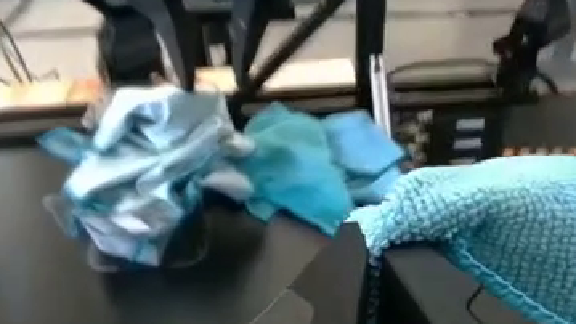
Operator: How far apart are the spot at pixel (257, 79) and the spot at pixel (448, 279) in real space, point to point, in millimetres? Roughly is fine. Digits only.
Robot: 722
Operator: please estimate depth for the spot at pixel (79, 191)
Answer in millimetres. Roughly is fine. Digits only.
Robot: 562
Operator: Report the point-to-point distance between the spot at pixel (79, 191) and the spot at pixel (382, 302). Answer in millimetres. Roughly is fine. Digits only.
Robot: 527
Operator: Which is closer: the spot at pixel (162, 299), the spot at pixel (543, 199)?
Robot: spot at pixel (543, 199)
Operator: how far is it the spot at pixel (443, 31) to the spot at pixel (162, 299)
Answer in millimetres. Roughly is fine. Digits only.
Robot: 2682
